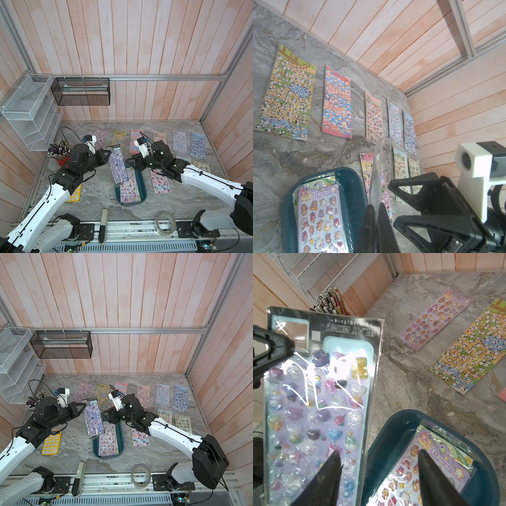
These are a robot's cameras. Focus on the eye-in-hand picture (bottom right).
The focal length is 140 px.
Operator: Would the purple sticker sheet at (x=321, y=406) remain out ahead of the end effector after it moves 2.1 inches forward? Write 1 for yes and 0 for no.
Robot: 0
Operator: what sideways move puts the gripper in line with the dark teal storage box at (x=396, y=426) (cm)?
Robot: 2.9 right
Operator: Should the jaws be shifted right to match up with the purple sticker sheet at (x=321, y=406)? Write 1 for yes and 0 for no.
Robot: 0
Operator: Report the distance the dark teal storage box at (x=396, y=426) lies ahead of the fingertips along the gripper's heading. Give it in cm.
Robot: 13.8
